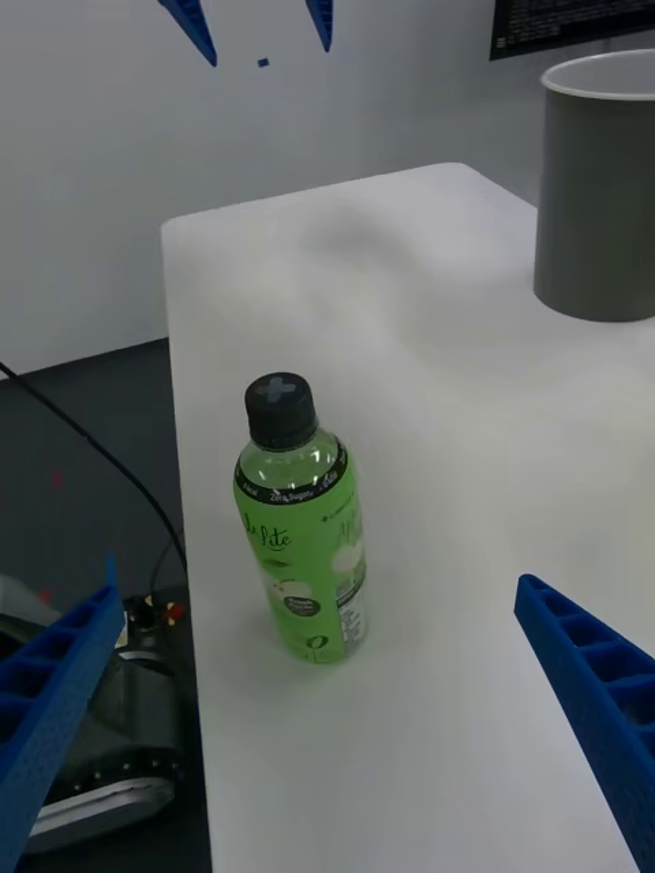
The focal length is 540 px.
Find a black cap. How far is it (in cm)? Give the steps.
Position in the image: (276, 411)
Endpoints: (273, 374), (288, 448)
Size in pixels = sqrt((288 - 273)^2 + (448 - 374)^2) = 76 px
Physical size: about 3.4 cm
Depth = focal length * physical size / size in pixels = 540 * 3.4 / 76 = 24.2 cm
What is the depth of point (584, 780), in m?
0.294
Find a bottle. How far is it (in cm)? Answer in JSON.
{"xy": [299, 501], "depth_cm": 24.7}
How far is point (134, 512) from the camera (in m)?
1.467
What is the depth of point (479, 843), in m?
0.276
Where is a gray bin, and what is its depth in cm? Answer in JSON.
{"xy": [597, 205], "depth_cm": 52.8}
